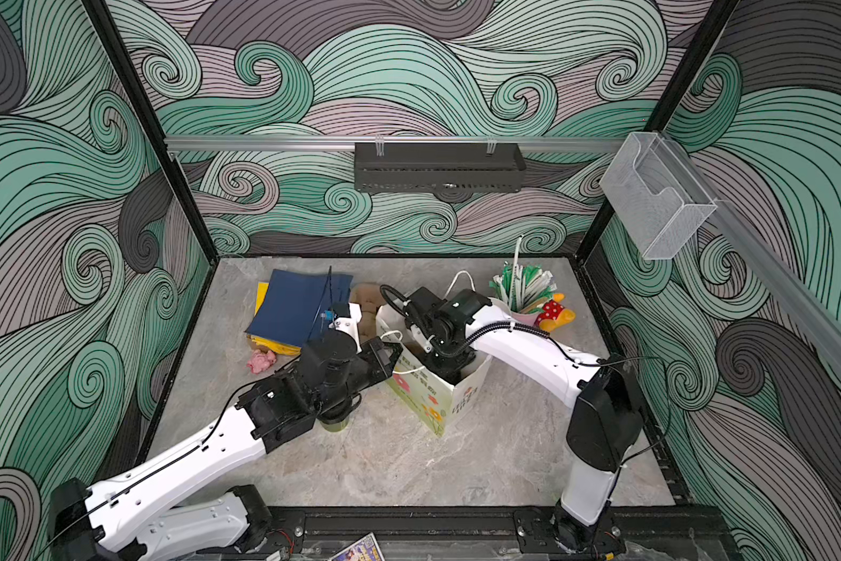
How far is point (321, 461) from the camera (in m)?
0.840
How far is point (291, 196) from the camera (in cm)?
111.7
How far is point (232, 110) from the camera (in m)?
0.923
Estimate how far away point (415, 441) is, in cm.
86.7
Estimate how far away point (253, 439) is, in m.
0.469
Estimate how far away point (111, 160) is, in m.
0.817
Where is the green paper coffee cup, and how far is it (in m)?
(342, 425), 0.846 m
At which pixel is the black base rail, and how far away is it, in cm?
(648, 529), 76.6 cm
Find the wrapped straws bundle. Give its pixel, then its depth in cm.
(522, 287), 93.7 cm
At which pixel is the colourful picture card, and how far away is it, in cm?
(361, 560), 70.4 cm
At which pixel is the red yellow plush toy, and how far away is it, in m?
(554, 315), 1.022 m
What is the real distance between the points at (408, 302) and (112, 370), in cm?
64.8
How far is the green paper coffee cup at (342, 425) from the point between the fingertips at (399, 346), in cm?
27.0
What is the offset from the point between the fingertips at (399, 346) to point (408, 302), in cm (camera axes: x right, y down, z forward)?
1.5, -7.9, -1.3
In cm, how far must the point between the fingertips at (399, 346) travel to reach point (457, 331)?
13.2
